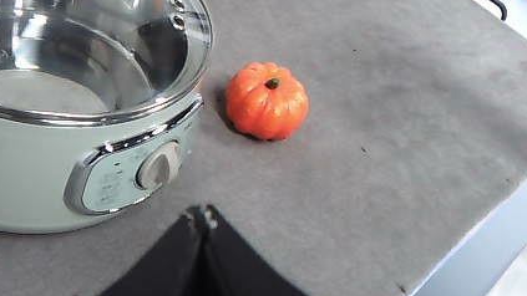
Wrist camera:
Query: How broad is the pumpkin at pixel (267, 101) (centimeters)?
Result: Best guess: 8.3 centimeters.
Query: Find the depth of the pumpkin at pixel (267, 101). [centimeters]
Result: Looks like 54.8 centimeters.
